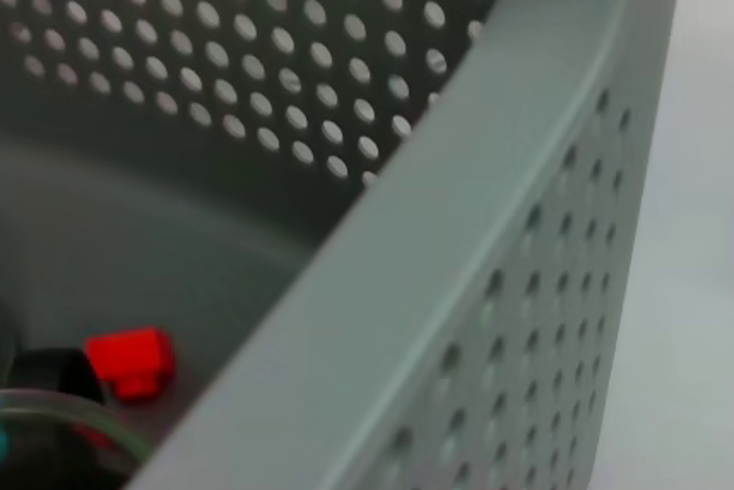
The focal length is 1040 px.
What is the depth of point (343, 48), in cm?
22.7
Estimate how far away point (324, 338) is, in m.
0.06
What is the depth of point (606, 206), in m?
0.14
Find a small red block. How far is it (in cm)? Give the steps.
Location: (136, 360)
Edges: (127, 333), (137, 397)
Size in the image = √((137 - 127)² + (397 - 333)²) = 65 px
Actual size ≈ 1.6 cm
Depth = focal length × actual size / size in the image = 1040 × 1.6 / 65 = 25.6 cm
